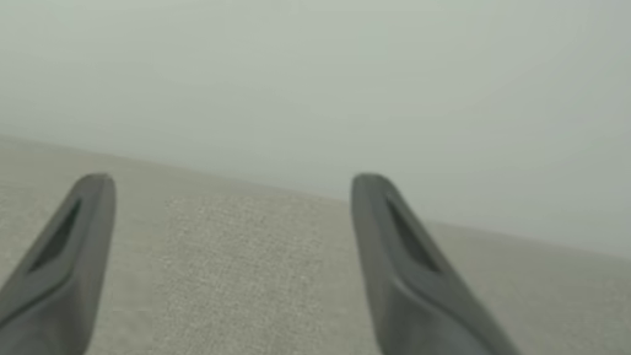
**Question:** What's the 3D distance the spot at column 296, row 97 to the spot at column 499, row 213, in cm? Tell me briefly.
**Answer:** Around 23.3 centimeters, point to point.

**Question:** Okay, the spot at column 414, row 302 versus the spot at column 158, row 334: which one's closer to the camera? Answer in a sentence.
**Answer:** That would be the spot at column 414, row 302.

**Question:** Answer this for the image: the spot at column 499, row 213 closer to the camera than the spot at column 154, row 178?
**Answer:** No

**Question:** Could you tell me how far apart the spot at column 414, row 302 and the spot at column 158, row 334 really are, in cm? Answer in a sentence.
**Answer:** My estimate is 26.7 centimeters.

